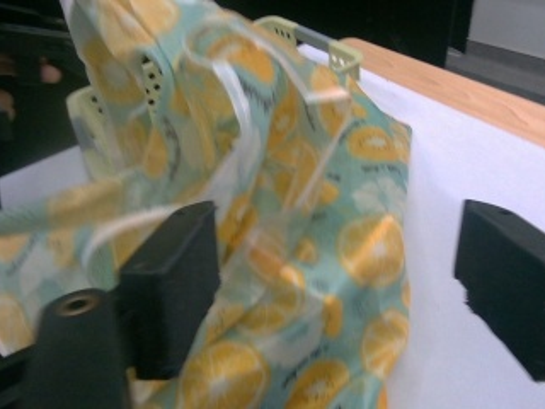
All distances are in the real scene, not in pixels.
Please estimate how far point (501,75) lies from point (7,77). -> Around 181.3 centimetres, point to point.
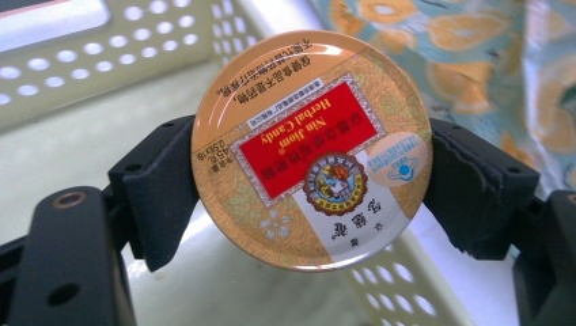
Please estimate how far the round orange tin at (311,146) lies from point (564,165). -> Around 27.9 centimetres, point to point.
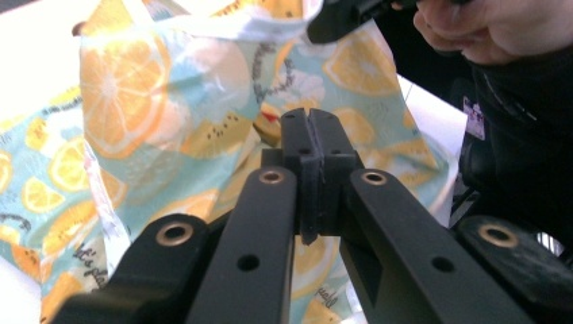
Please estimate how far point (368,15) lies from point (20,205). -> Around 29.2 centimetres, point to point.
